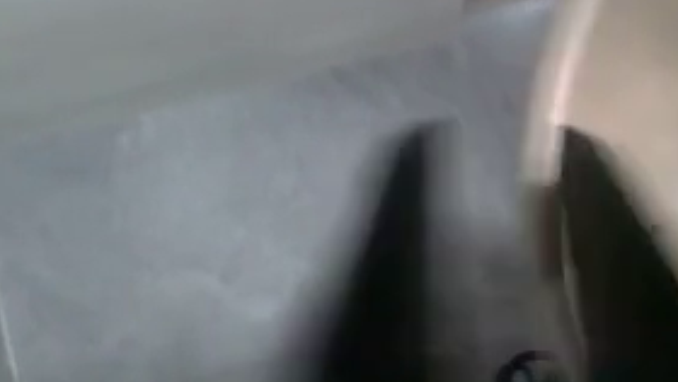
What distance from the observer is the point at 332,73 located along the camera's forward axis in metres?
0.688

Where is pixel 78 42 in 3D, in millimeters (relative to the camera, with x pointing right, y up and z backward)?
(-122, 70, -386)

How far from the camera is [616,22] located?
0.141m

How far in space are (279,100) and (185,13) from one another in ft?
1.015

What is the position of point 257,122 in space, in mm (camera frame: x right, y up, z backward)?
(-68, 59, -687)

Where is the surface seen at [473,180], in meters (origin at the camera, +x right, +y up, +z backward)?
(0.119, 0.009, -0.686)

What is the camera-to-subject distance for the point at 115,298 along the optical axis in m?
0.689

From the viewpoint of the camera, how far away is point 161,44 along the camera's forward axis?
417 mm

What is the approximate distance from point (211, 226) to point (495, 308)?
256mm

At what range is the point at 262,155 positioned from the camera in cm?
68.6

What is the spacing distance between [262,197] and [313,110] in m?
0.087

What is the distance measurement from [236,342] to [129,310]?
9.3cm

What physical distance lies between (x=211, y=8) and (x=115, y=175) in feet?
1.114

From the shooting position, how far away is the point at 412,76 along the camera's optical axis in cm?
68.4

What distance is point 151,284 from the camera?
0.689m

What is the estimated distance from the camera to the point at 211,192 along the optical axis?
2.254 feet

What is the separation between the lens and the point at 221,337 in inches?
27.11

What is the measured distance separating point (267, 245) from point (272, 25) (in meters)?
0.291
